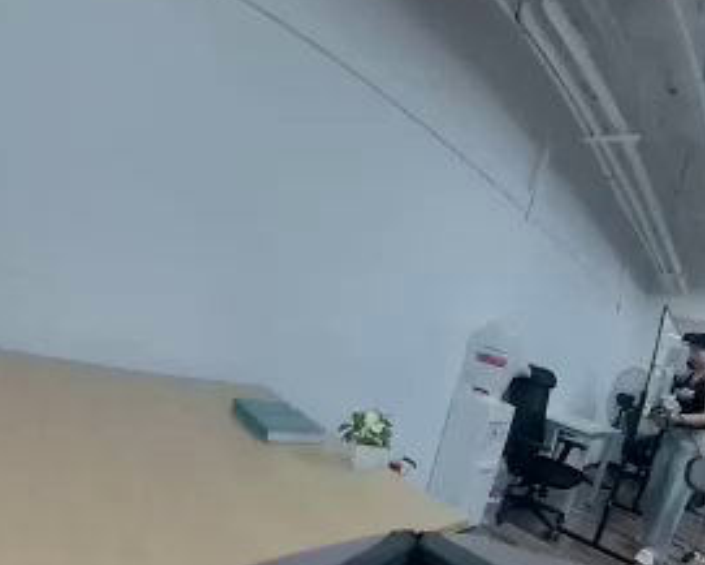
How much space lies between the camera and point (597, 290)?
3.460 meters

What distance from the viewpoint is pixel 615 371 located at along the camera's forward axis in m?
4.180

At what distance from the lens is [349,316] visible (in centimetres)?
176.6

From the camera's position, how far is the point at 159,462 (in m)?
0.635

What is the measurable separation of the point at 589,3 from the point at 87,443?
2.835 metres

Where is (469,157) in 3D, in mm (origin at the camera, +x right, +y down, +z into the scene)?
(640, -718, 2146)

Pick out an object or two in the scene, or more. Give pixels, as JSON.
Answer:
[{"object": "person", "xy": [701, 425]}]

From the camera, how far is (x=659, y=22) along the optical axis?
198.4cm

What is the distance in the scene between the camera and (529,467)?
232.0 centimetres

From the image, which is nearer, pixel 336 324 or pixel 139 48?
pixel 139 48

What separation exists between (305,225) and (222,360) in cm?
61.7

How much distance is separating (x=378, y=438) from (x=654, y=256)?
14.164 ft

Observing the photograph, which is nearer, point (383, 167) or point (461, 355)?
point (383, 167)

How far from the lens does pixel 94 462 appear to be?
1.832ft

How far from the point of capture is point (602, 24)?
6.328ft

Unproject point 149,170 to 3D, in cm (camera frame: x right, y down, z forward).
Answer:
(-66.2, -37.6, 125.0)

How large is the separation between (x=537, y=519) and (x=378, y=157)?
267.2 cm

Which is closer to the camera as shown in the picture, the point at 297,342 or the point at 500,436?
the point at 297,342
